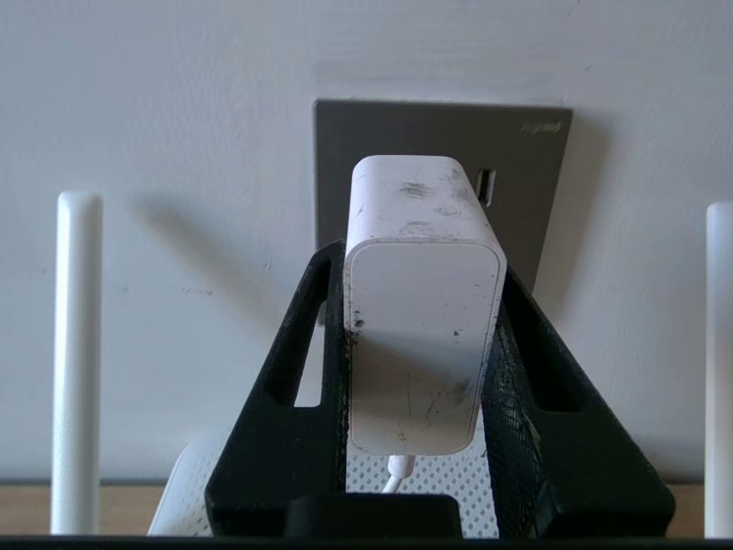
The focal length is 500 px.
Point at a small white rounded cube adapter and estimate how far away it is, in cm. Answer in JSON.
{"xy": [424, 254], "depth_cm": 9.2}
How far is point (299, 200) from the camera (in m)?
0.187
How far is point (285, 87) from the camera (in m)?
0.172
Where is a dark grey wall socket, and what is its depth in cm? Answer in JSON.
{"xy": [502, 140], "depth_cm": 17.0}
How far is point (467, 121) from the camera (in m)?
0.168
